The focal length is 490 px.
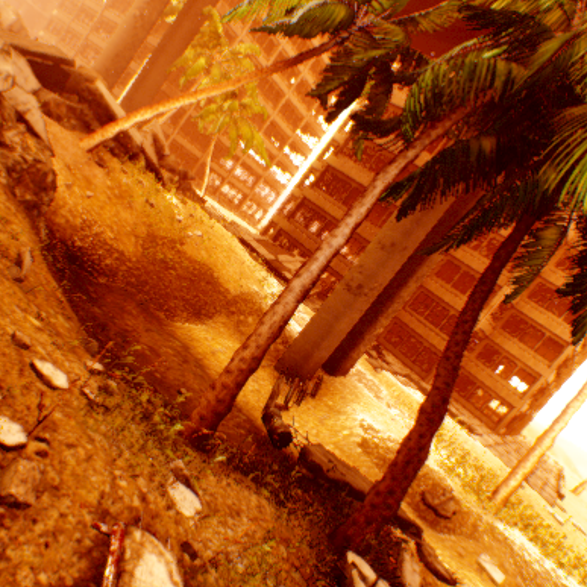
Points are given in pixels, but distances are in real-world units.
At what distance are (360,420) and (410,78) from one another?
12.1 meters

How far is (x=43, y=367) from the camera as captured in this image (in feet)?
16.4

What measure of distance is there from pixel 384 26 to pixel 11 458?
38.5 ft

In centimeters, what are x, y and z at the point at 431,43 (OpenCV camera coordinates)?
(759, -1385, 2754)

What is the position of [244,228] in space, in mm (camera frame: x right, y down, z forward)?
(-5101, -6669, 49985)

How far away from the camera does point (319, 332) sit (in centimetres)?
1893

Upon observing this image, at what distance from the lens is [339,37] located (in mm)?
13470

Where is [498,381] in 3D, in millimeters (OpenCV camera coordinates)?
(15458, 6724, 37446)

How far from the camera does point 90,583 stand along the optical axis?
11.6ft

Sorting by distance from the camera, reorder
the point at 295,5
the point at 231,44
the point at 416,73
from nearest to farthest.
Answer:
the point at 416,73, the point at 295,5, the point at 231,44

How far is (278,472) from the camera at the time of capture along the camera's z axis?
10.4 meters

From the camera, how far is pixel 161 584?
3727 mm

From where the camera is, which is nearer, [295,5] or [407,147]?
[407,147]

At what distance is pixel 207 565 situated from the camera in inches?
178

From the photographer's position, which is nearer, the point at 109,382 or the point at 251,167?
the point at 109,382

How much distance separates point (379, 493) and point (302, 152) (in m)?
61.9

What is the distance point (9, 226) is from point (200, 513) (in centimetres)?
594

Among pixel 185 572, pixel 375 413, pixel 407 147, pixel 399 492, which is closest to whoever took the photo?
pixel 185 572

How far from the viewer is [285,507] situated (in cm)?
710

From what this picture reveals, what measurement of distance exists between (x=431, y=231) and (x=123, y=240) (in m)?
12.5

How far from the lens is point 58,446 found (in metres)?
4.32

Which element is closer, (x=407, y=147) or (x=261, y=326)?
(x=261, y=326)

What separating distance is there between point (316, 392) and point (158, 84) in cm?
2585
